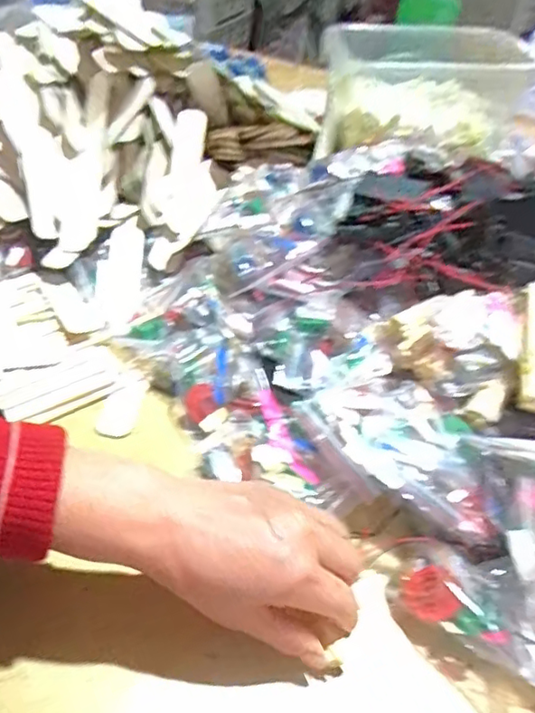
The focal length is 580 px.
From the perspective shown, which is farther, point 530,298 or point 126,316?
point 126,316

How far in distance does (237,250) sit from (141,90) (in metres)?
0.22

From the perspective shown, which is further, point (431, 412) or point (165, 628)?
point (431, 412)

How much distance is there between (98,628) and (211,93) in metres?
0.56

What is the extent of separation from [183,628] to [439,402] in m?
0.23

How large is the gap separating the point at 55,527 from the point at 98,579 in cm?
9.4

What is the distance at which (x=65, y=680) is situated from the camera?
0.949ft

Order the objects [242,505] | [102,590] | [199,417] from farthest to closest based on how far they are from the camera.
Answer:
1. [199,417]
2. [102,590]
3. [242,505]

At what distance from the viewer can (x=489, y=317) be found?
434mm

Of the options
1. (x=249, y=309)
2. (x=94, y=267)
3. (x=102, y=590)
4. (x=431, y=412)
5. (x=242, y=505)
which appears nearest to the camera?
(x=242, y=505)

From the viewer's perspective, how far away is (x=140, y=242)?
23.30 inches

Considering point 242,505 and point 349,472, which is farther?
point 349,472

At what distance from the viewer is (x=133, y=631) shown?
0.32 meters

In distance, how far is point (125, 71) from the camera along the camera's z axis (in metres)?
0.62

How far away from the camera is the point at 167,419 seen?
46.3 centimetres

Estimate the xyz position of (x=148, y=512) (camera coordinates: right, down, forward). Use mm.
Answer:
(-60, 79, 283)

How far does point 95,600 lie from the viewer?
1.082 ft

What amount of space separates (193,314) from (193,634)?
0.28 meters

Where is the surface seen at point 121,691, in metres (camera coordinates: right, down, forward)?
(-0.080, 0.186, 0.290)

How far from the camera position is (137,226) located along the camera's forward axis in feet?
1.97

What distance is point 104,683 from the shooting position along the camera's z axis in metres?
0.29

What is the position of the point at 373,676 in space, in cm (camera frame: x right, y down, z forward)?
(6.4, 19.0, 33.0)

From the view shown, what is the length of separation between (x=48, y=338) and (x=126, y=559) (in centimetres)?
28.0
